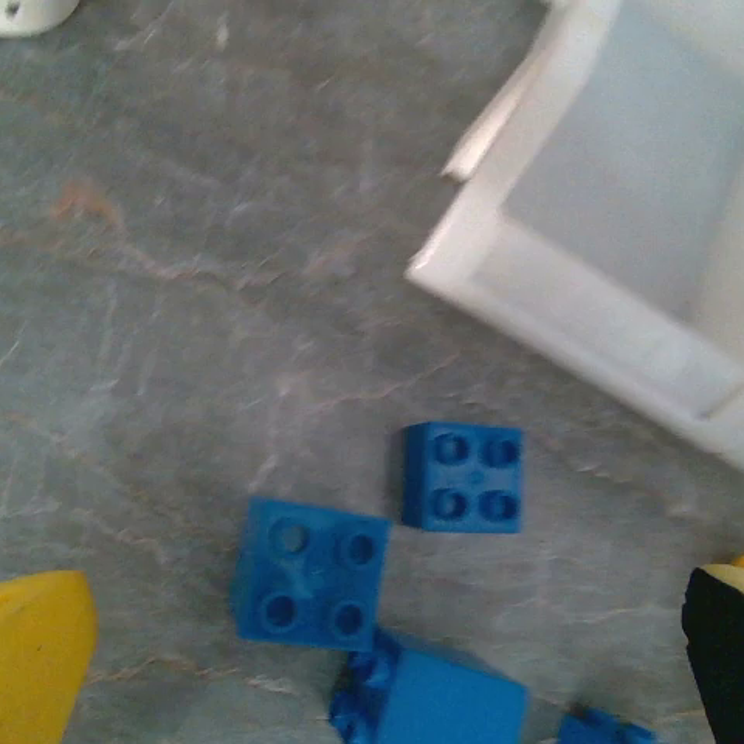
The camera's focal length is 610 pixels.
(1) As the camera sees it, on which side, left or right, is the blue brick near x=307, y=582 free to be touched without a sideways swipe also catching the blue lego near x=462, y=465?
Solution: left
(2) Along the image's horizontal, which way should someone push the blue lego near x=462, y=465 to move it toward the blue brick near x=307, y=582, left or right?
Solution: left
